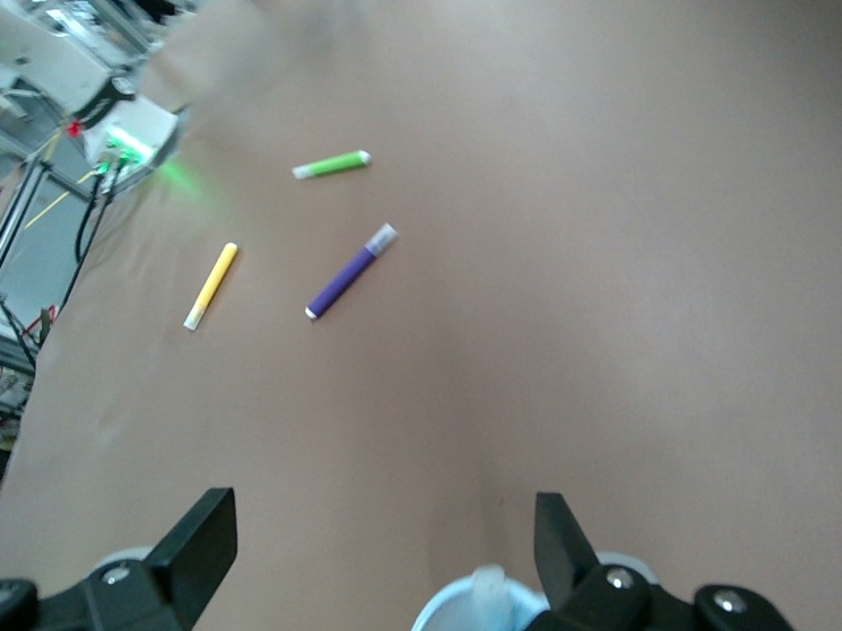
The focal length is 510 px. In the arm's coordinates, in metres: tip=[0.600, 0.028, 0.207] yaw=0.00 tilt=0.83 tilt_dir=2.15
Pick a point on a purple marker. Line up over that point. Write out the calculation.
Purple marker: pixel (375, 246)
Spot straight below the gripper: (576, 560)
Error right in the picture ≈ -0.164 m
Error up in the picture ≈ 0.318 m
Picture right, in the arm's axes = (cos(yaw), sin(yaw)) = (cos(0.00), sin(0.00)) = (1.000, 0.000)
Picture up, in the arm's axes = (-sin(yaw), cos(yaw)) = (0.000, 1.000)
Move = error right × picture right + error up × picture up = -0.164 × (1.000, 0.000) + 0.318 × (0.000, 1.000) = (-0.164, 0.318) m
Goal = tip + move = (0.600, 0.028) + (-0.164, 0.318) = (0.436, 0.346) m
Length of the move = √((-0.164)² + 0.318²) = 0.358 m
Lined up to begin with (within 0.02 m)? 0.358 ≥ 0.02, so no
